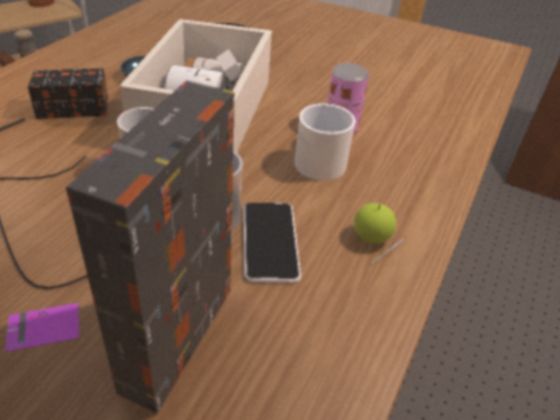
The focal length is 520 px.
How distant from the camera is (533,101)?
2418 millimetres

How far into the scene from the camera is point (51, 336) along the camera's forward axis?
0.63 meters

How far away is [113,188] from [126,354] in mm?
208

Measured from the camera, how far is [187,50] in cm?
111.0

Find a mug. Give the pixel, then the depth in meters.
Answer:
(322, 146), 0.853 meters

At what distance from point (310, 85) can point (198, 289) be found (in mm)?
693

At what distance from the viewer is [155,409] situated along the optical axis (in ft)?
1.86

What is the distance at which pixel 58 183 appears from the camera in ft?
2.76

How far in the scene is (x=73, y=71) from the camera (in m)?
0.98

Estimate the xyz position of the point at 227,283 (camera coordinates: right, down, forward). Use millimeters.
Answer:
(-69, 96, 681)

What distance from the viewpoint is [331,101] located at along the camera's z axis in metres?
0.97

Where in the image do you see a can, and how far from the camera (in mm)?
[349,89], 934 mm

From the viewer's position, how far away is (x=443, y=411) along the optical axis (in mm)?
1280

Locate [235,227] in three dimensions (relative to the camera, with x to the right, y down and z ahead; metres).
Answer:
(-0.068, 0.026, 0.794)

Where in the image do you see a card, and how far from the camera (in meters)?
(42, 326), 0.638 meters

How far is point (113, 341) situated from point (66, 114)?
0.62m
